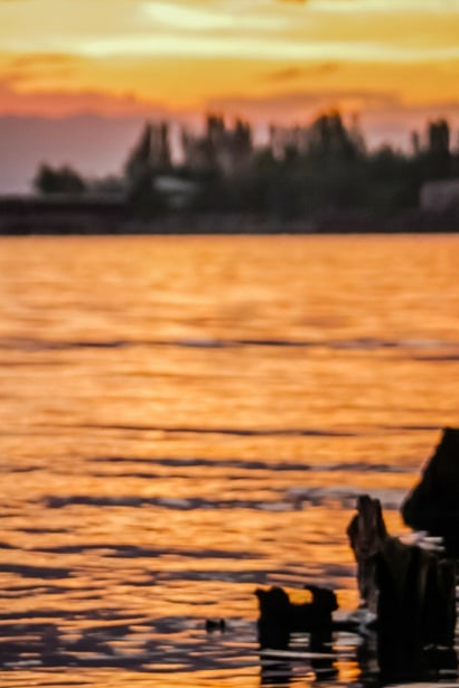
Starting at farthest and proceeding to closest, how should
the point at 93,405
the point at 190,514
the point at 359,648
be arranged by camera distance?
1. the point at 93,405
2. the point at 190,514
3. the point at 359,648

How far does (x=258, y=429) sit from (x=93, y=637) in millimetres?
27437

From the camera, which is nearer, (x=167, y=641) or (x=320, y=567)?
(x=167, y=641)

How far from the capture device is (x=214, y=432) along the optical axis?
49.6m

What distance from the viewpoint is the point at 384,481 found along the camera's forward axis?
39077mm

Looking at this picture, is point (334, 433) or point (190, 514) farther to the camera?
point (334, 433)

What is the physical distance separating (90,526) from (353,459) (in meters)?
11.2

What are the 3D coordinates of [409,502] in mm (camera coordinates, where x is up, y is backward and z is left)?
(-2566, -33795, -2899)

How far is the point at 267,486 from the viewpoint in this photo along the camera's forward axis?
38295mm

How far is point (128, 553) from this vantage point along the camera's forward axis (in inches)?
1181

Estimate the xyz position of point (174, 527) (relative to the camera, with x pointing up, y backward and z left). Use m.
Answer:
(-2.86, -32.72, 0.86)

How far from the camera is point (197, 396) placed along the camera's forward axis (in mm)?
60030

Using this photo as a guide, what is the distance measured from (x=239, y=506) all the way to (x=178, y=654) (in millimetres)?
13267

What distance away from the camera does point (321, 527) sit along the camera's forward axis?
3279cm

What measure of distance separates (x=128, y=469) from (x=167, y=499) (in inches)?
217

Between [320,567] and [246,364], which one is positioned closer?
[320,567]

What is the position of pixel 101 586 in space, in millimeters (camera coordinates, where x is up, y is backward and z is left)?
(-3111, -26876, 1641)

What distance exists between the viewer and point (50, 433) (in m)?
49.7

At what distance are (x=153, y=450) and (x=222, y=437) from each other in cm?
302

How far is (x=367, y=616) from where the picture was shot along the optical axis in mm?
23207

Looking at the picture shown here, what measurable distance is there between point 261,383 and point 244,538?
3394 centimetres

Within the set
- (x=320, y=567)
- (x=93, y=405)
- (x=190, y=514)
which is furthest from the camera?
(x=93, y=405)

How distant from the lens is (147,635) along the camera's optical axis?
2318 cm
